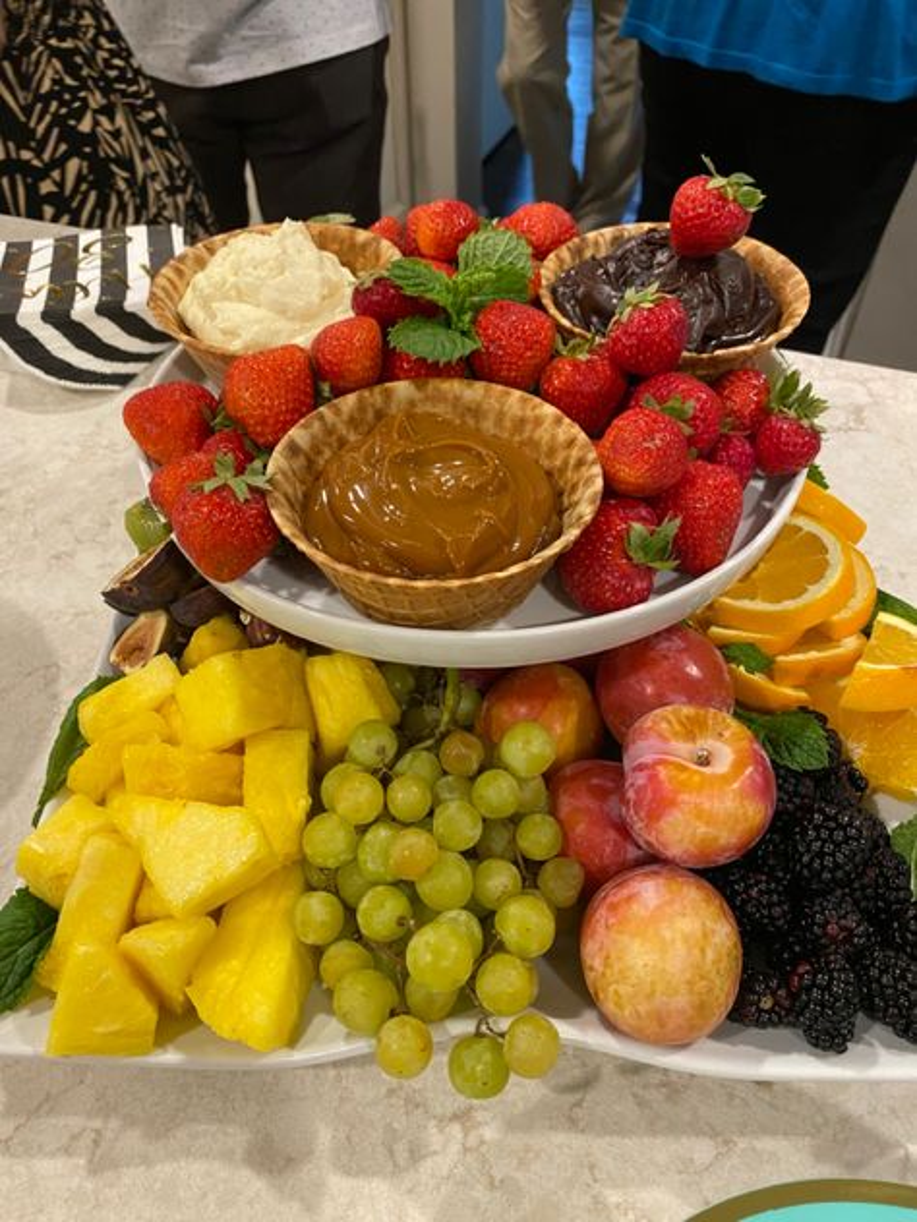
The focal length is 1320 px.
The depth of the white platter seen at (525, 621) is 52.0 cm.
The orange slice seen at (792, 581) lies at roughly 61.0 cm from the camera.
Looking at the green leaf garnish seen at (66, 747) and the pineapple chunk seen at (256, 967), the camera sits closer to the pineapple chunk.
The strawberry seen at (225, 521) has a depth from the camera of 49.5 cm.
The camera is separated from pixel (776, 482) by 58.1 cm.
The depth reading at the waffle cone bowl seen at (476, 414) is 55.0 cm.
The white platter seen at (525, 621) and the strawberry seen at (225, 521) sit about 12.2 cm from each other.
